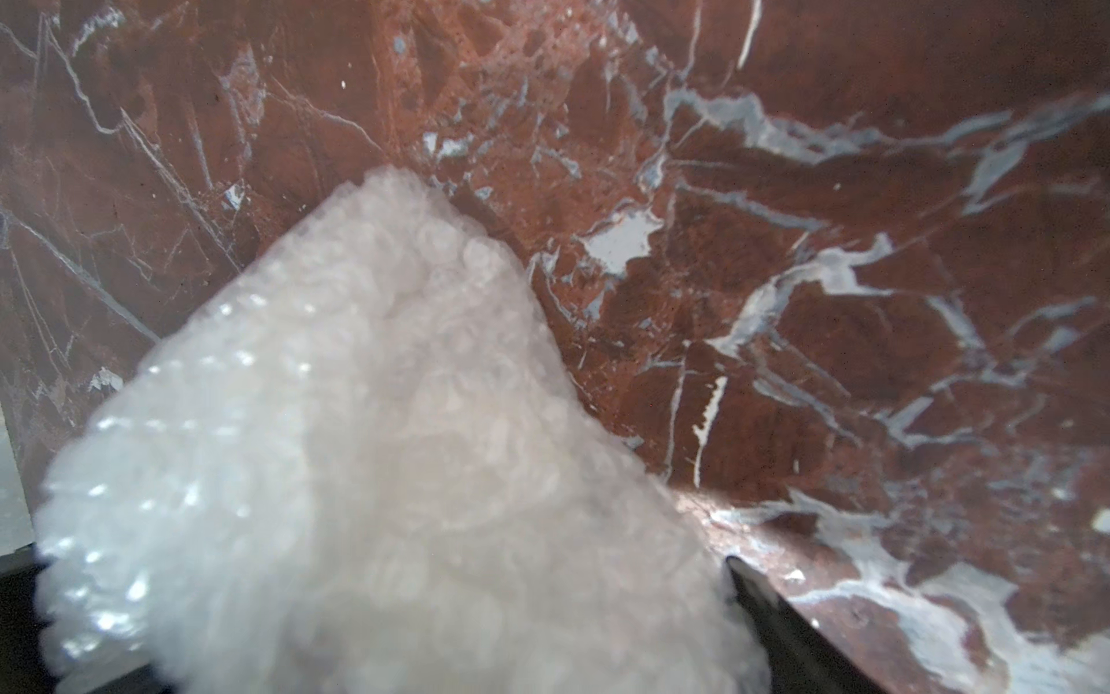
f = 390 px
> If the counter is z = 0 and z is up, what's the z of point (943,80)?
0.0cm.
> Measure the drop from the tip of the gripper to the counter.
3.7cm.
